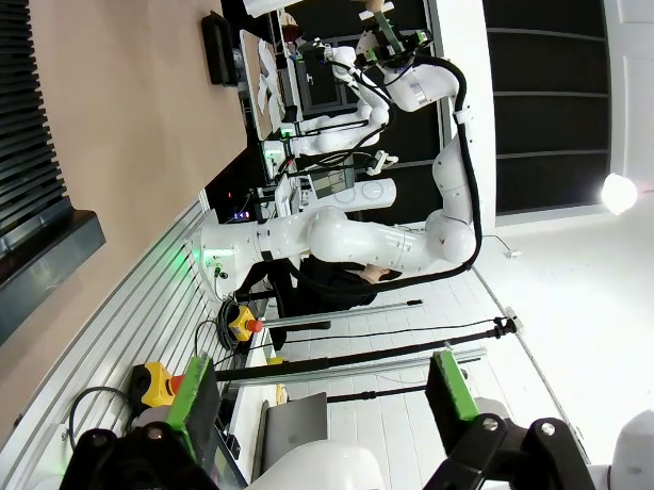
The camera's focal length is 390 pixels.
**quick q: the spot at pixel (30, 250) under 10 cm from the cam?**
No.

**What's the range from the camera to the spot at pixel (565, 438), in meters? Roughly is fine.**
Roughly 0.09 m.

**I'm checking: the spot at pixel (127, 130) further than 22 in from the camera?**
No.

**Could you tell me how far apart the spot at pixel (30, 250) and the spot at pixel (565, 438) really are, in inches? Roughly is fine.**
Roughly 12 in.

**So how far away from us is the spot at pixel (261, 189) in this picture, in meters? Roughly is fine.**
Roughly 1.99 m.

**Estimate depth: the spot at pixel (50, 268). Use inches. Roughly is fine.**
Roughly 8 in.

